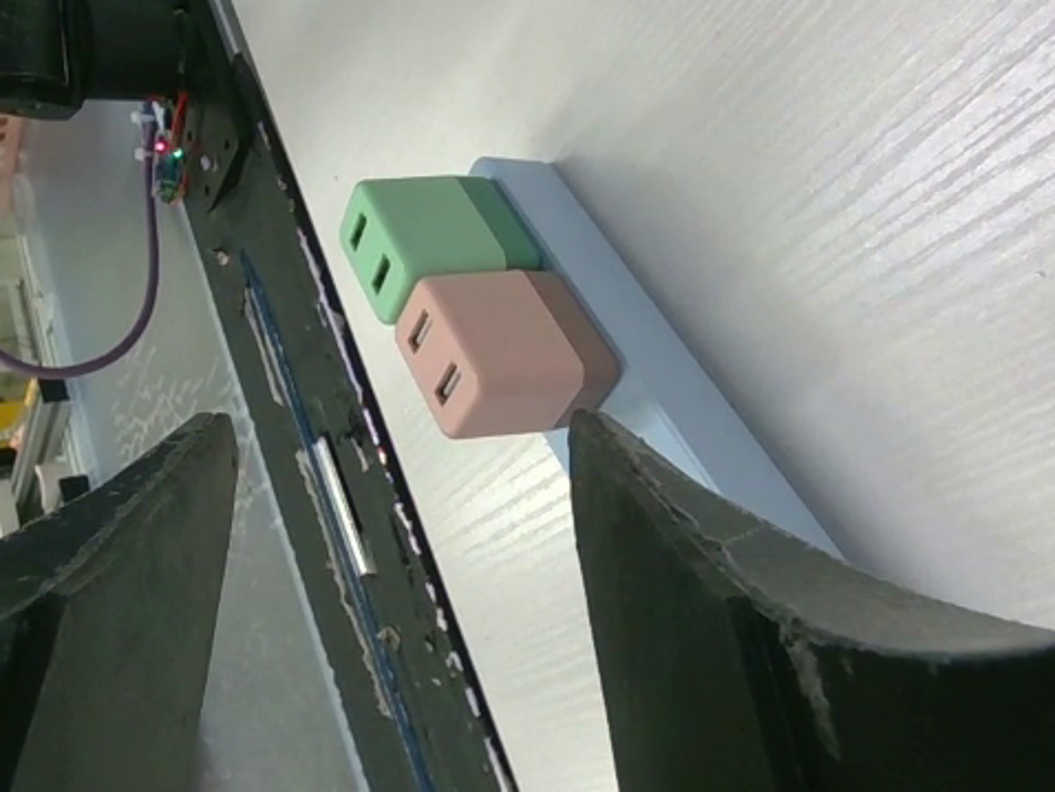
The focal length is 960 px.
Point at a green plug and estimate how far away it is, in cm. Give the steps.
Position in the image: (431, 243)
Edge pixels: (352, 263), (509, 203)
Size in pixels = √((509 - 352)² + (263 - 203)²) = 168 px
Real size ≈ 5.0 cm
Distance = focal length · real size / size in pixels = 960 · 5.0 / 168 = 28.6 cm
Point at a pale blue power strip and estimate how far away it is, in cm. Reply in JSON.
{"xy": [683, 418], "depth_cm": 24.4}
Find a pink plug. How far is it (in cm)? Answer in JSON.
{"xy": [504, 358], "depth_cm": 23.7}
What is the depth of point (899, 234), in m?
0.22
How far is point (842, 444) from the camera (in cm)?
23.3
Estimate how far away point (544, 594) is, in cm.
33.6
